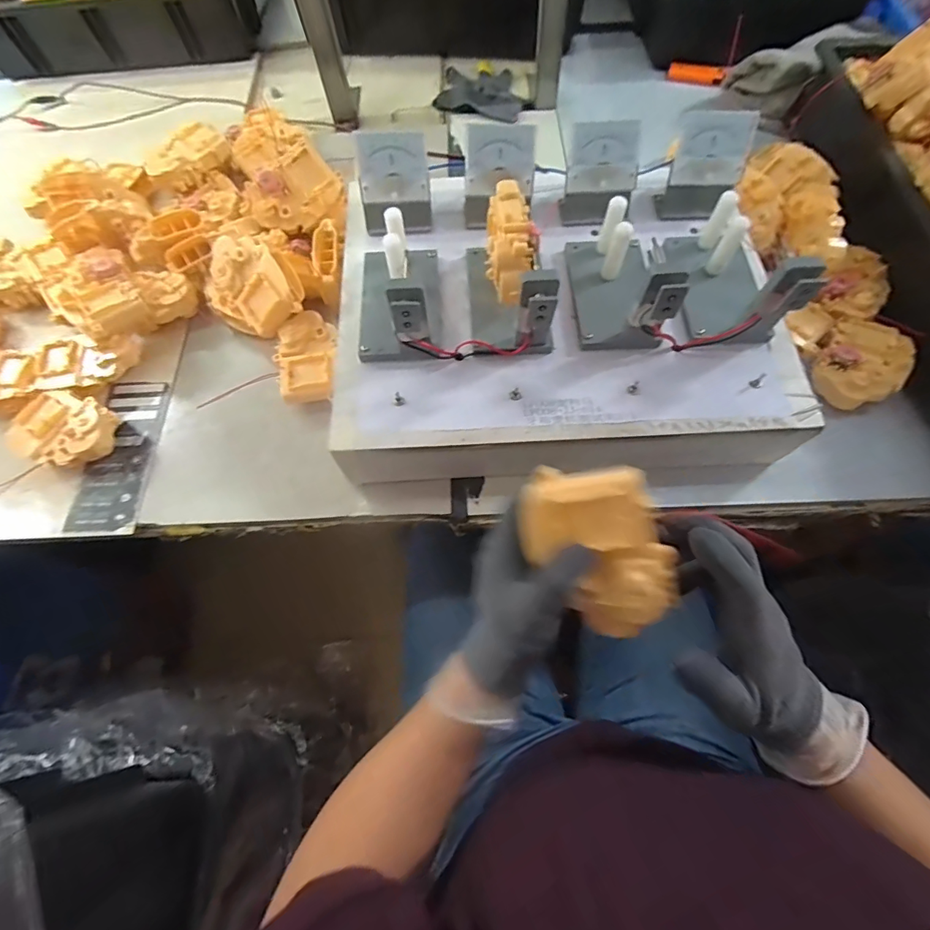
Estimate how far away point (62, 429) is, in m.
0.432
